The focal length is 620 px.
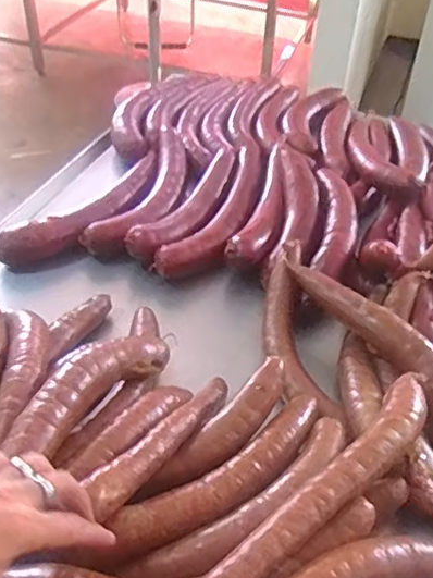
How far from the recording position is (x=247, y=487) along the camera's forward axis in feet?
1.605

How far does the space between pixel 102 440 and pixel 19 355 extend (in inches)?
4.75

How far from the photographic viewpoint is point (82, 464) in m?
0.479

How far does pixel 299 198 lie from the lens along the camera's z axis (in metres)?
0.818

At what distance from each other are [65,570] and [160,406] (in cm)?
17.6

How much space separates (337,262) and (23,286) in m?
0.392

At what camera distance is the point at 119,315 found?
0.729 meters

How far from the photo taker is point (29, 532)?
348mm

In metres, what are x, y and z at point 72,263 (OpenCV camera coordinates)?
(-0.186, -0.032, 0.809)

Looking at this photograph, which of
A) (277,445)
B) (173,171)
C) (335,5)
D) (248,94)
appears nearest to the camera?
(277,445)

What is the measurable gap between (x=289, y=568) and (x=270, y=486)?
69 millimetres

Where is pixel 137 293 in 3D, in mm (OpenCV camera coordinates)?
(-101, 6, 799)

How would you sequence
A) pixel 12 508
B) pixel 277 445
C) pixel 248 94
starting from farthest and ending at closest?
pixel 248 94 > pixel 277 445 > pixel 12 508

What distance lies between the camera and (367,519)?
0.461 metres

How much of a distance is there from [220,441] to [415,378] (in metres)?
0.190

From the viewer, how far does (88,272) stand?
2.687 feet

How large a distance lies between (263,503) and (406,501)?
0.121 meters

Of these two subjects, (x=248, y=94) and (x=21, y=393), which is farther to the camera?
(x=248, y=94)

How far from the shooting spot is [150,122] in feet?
3.344

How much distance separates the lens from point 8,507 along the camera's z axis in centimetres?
34.8

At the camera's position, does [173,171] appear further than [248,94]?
No

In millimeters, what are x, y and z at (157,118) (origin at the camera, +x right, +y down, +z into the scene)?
(-96, -277, 1031)

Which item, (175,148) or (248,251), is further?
(175,148)
